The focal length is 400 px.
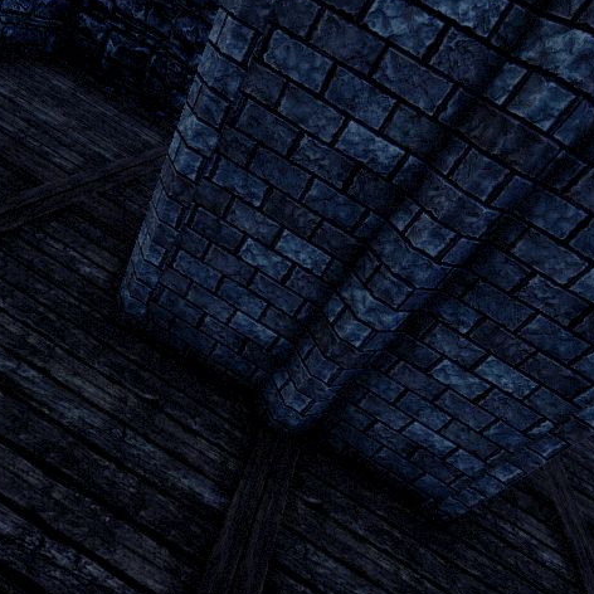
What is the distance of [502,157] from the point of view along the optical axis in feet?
6.28

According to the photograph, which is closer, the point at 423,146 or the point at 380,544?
the point at 423,146

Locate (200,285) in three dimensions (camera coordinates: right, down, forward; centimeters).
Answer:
(-71, -10, 288)

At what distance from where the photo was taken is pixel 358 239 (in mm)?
2453

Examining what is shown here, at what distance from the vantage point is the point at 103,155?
485cm

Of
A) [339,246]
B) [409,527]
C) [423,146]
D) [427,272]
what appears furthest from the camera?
[409,527]

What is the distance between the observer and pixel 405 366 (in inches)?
111

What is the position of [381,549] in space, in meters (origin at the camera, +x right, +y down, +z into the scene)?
(0.57, 1.74, 2.99)

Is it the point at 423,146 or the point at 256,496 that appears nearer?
the point at 423,146

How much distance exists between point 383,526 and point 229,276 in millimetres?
2135

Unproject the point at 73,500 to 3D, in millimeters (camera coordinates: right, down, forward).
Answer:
(-1222, 1097, 2189)

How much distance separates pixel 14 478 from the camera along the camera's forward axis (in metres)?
2.11

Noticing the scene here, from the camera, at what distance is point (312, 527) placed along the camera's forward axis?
111 inches

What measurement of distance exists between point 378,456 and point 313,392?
869 mm

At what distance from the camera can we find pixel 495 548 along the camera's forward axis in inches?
139

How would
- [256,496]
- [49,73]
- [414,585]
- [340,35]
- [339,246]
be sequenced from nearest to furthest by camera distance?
1. [340,35]
2. [339,246]
3. [256,496]
4. [414,585]
5. [49,73]

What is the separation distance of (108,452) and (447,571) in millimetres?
2527

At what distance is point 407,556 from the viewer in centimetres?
305

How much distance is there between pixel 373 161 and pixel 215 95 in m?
0.97

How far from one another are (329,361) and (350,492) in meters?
1.14

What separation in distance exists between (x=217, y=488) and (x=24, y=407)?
1293 millimetres

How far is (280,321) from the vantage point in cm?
288

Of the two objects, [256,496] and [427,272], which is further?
[256,496]
